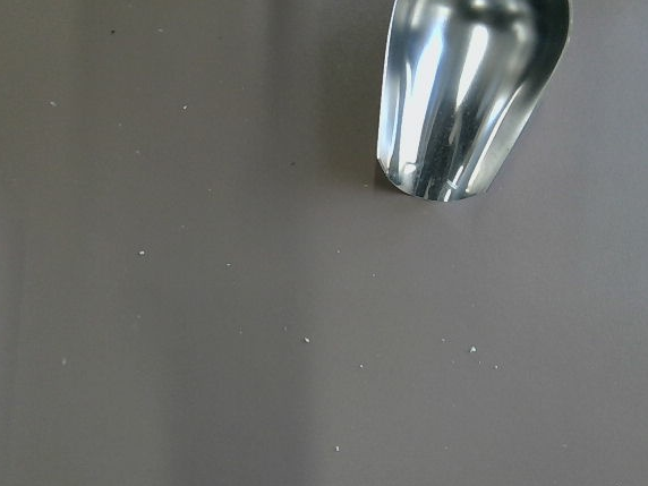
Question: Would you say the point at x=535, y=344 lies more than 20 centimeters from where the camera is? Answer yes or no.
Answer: yes

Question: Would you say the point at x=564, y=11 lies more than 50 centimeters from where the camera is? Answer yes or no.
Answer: no

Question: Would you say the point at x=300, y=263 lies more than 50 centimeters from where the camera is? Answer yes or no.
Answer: no

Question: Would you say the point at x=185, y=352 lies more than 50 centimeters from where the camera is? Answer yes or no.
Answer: no

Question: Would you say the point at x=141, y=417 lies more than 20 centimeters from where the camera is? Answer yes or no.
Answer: yes

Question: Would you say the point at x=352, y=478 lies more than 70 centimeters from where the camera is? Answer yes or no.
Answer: no

